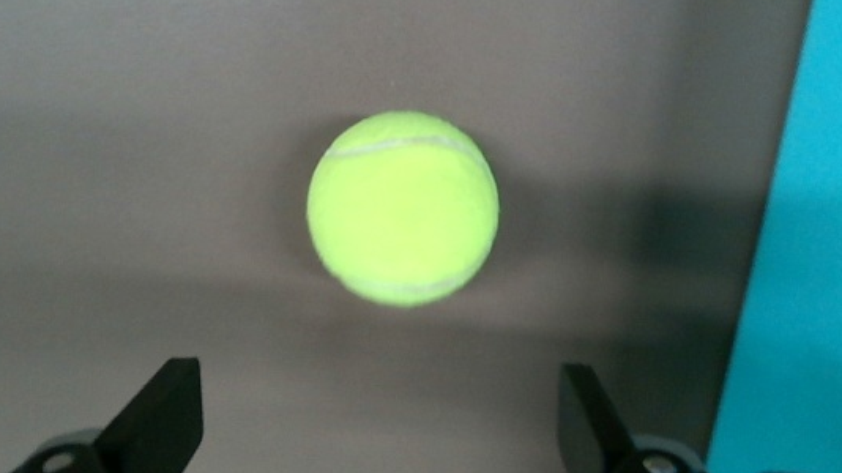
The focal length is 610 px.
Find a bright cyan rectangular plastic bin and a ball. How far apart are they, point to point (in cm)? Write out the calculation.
Bright cyan rectangular plastic bin: pixel (841, 197), depth ≈ 20.5 cm
Ball: pixel (404, 207), depth ≈ 19.9 cm
Gap in the image plane ≈ 14.8 cm
Depth gap = 20.5 − 19.9 = 0.6 cm
Straight-line distance = √(gap in the image plane² + depth gap²) = √(14.8² + 0.6²) = 14.8 cm
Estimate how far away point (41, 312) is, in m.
0.247
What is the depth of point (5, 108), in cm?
23.5
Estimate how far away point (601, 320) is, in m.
0.258
